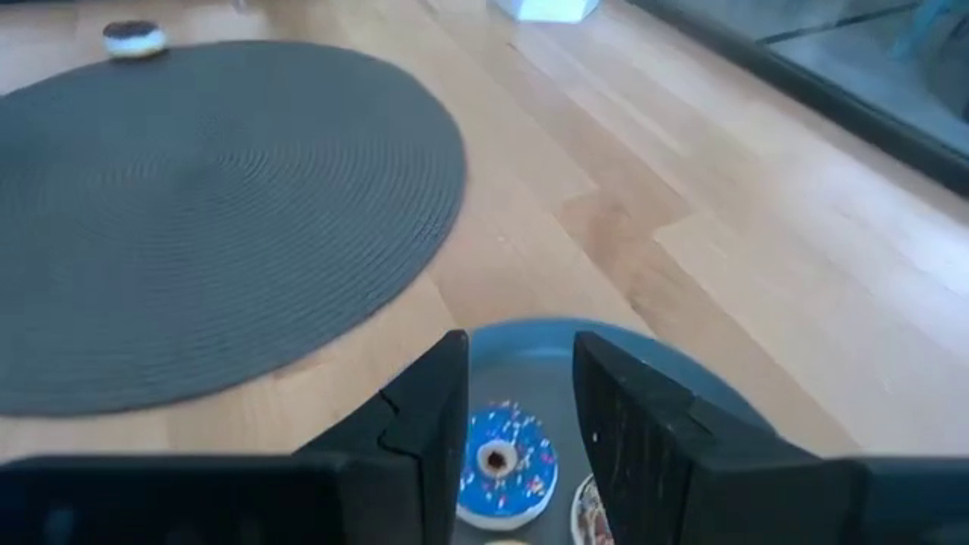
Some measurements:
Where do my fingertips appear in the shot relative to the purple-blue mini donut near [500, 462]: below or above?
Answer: above
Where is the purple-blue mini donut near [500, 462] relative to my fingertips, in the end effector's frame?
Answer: 0.004 m left / 0.083 m down / 0.060 m forward
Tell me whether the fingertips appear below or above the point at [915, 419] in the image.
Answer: above
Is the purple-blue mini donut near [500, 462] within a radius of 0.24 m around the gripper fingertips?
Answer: yes
